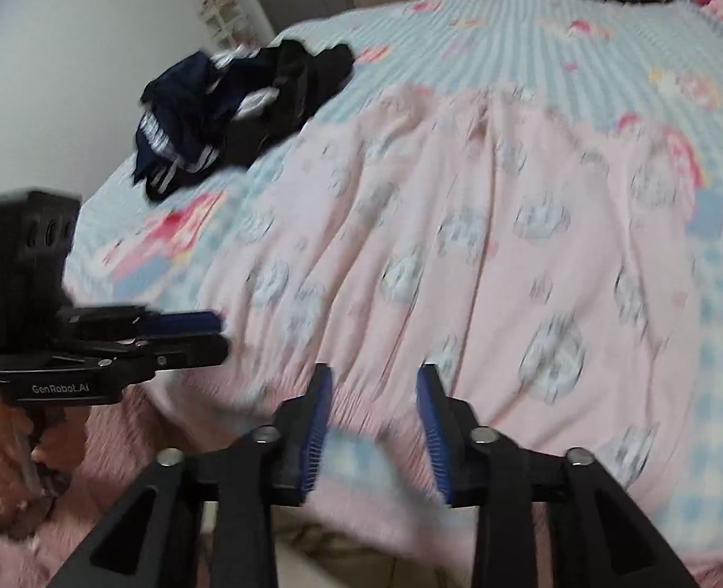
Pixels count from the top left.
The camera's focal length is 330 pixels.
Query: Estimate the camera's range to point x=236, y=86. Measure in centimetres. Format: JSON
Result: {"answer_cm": 41.2}
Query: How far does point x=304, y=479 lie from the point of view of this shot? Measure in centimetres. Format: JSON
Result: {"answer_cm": 6.8}
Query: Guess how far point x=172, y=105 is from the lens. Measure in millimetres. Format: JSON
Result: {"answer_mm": 367}
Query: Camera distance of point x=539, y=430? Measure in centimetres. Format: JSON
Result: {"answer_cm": 12.9}
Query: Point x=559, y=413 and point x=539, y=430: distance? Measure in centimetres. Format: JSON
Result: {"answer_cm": 1.3}
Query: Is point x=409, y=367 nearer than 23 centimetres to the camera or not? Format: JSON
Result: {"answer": true}
